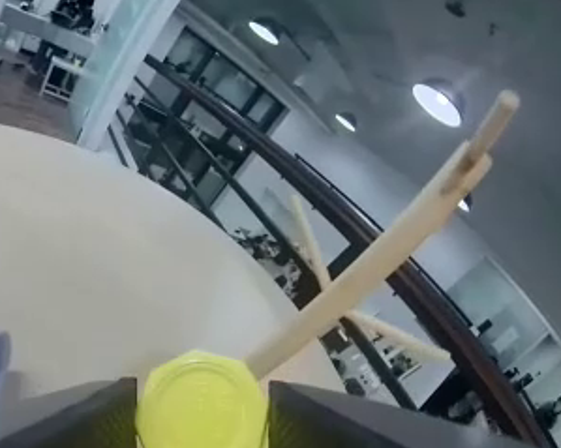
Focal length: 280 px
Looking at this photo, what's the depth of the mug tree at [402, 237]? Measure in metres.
0.16 m
